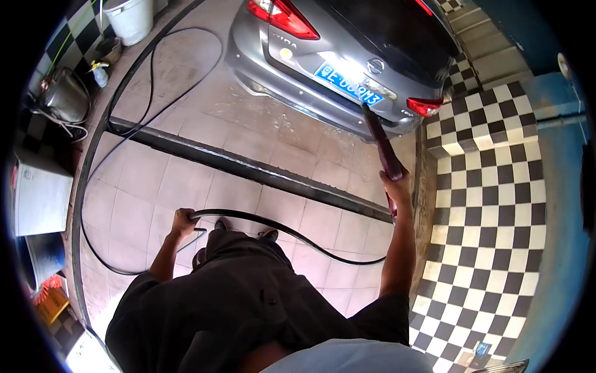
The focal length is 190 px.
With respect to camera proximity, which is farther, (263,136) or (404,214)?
(263,136)

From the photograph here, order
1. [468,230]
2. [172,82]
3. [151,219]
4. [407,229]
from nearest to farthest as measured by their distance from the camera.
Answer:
[407,229] < [151,219] < [172,82] < [468,230]

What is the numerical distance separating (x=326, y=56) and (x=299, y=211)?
1.133m

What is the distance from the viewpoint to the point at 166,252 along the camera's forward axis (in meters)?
0.369

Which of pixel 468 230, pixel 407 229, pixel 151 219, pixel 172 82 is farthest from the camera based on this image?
pixel 468 230

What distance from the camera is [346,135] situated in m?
1.691

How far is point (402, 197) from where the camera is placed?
40.7 centimetres

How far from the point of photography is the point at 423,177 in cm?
223.9

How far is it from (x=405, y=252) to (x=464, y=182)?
2651 mm

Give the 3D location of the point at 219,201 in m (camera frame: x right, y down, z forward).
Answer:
(-0.593, 0.092, 1.264)

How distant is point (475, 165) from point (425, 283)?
1852 millimetres

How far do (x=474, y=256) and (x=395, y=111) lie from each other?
7.653ft

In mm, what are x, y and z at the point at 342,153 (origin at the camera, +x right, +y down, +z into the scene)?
(364, -315, 1711)

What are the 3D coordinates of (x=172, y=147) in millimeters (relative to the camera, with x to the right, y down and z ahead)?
(-937, -293, 1128)

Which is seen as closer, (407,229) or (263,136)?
(407,229)

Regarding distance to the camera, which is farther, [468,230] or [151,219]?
[468,230]

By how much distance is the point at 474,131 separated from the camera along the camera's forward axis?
5.598 ft

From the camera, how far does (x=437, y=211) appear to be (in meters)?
2.344

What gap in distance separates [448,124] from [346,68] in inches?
85.12

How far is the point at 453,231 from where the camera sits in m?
2.047

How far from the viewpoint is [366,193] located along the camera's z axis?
1.884 meters

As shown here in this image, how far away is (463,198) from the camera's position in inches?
78.68

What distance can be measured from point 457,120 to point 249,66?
104.94 inches
